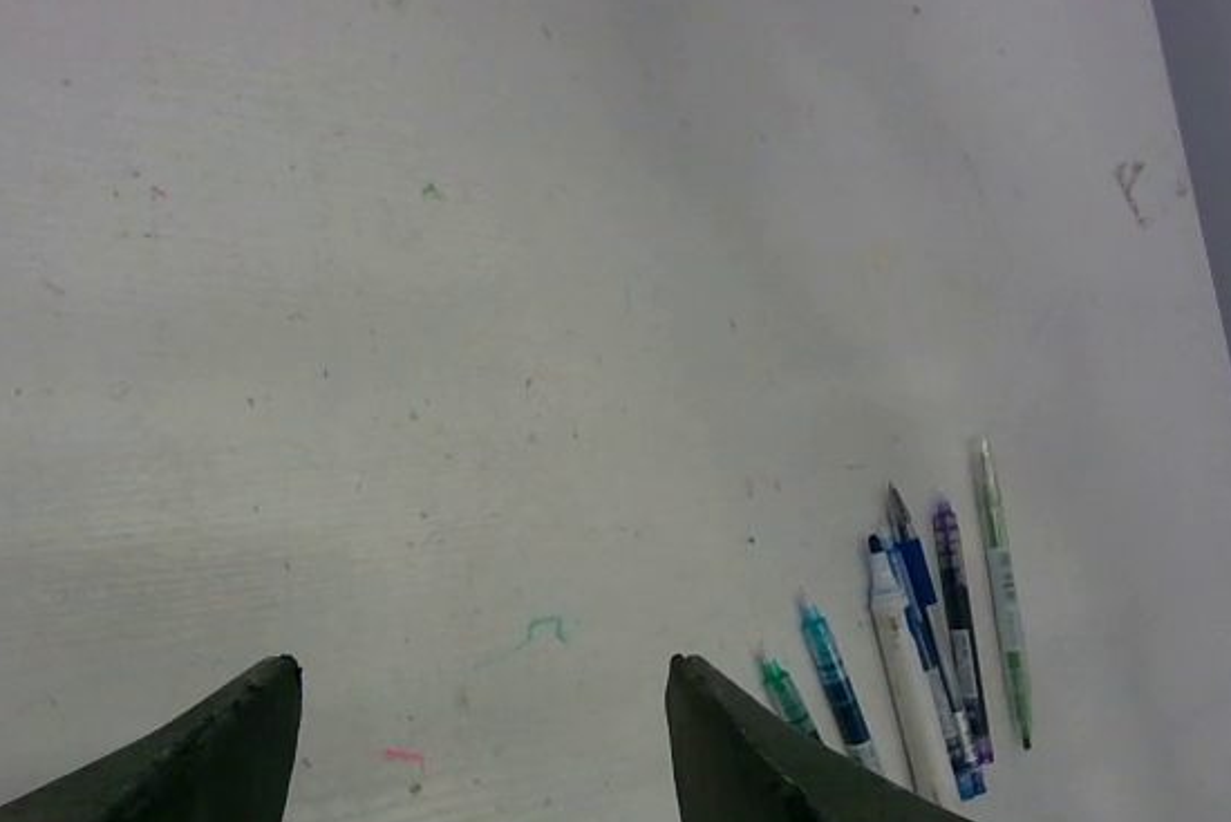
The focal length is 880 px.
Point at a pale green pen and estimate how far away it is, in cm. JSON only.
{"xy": [990, 500], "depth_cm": 40.8}
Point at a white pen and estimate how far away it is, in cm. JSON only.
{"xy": [912, 693], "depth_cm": 35.2}
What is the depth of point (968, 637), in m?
0.379
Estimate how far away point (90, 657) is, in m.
0.214
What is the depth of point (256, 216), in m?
0.253
